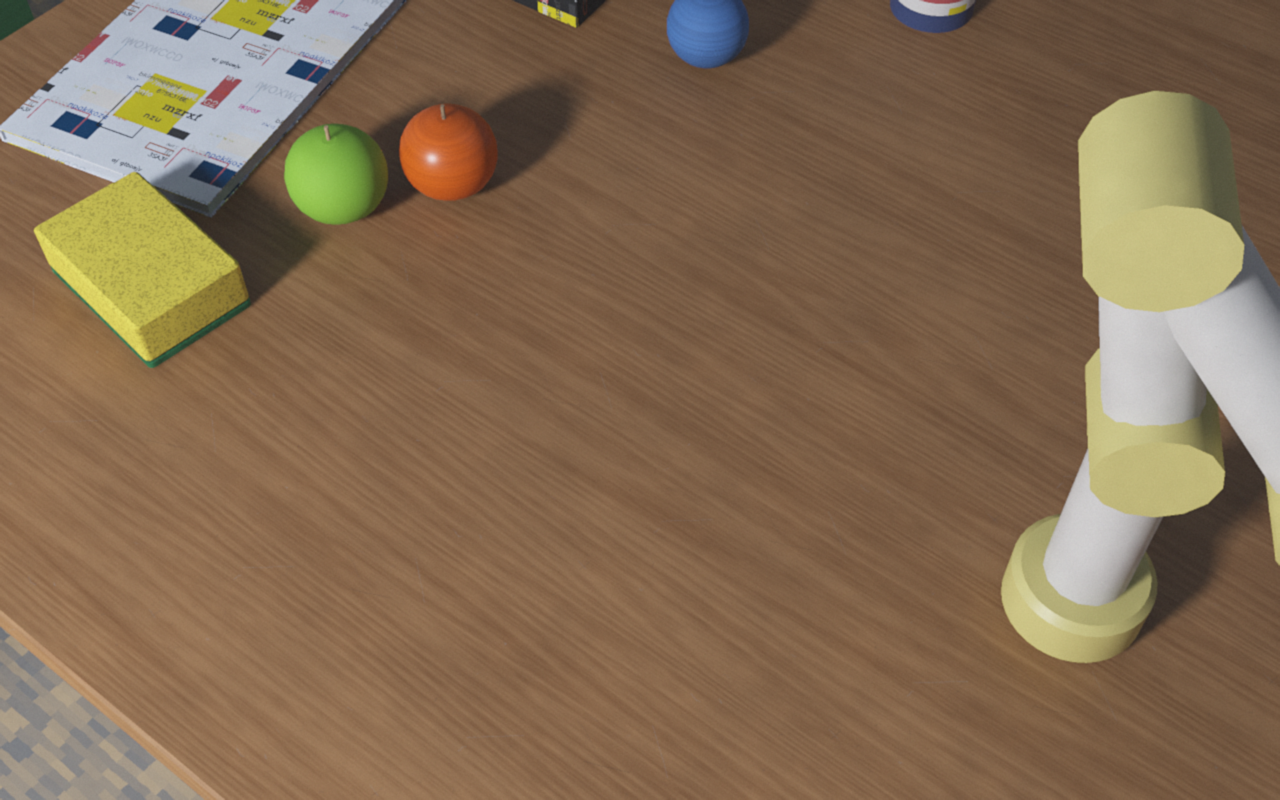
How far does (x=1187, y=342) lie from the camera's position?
57.0 centimetres

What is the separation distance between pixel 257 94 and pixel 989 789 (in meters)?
0.648

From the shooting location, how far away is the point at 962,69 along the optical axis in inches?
40.84

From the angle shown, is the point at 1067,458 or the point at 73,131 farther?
the point at 73,131

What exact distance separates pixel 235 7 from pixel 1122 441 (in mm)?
721

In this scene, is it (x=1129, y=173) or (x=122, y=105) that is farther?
(x=122, y=105)

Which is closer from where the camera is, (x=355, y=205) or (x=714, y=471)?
(x=714, y=471)

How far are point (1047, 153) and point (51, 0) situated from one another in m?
1.962

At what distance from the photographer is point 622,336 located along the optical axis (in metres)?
0.890

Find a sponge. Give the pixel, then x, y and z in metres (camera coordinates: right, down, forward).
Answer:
(144, 268), at (-0.290, -0.077, 0.871)

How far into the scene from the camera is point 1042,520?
0.772 meters

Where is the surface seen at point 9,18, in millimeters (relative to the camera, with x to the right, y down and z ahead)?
(-942, -570, 2222)

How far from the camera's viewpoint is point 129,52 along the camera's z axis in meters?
1.031

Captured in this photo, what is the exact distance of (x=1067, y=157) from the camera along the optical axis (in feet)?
3.227

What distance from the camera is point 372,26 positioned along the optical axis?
1.055 metres

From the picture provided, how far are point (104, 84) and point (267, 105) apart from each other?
0.116 metres

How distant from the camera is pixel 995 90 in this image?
1.024m

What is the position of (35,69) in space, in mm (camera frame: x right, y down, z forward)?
(-422, -231, 1038)
